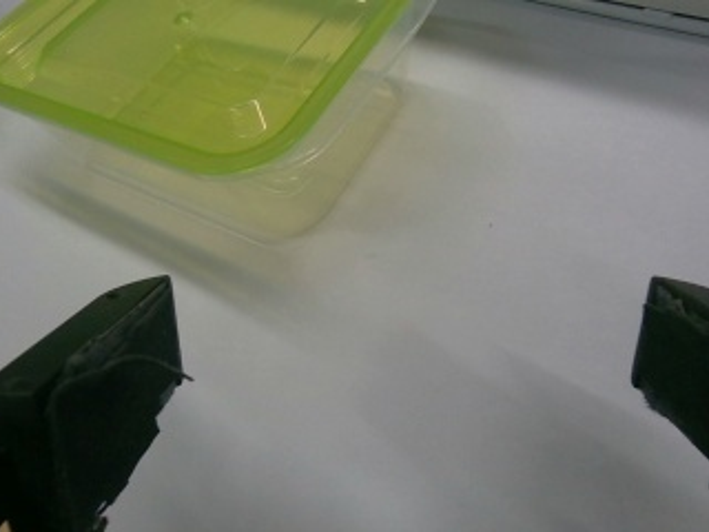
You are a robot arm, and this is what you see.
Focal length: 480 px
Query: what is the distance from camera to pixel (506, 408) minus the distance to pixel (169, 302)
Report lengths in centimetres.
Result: Pixel (506, 408) sits 4 cm further back.
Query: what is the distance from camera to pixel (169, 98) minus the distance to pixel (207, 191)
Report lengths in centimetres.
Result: Pixel (169, 98) sits 3 cm further back.
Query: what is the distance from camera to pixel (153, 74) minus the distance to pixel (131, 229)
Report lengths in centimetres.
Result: Pixel (153, 74) sits 4 cm further back.
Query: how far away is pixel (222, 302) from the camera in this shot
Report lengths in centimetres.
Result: The camera is 16 cm from pixel (222, 302).
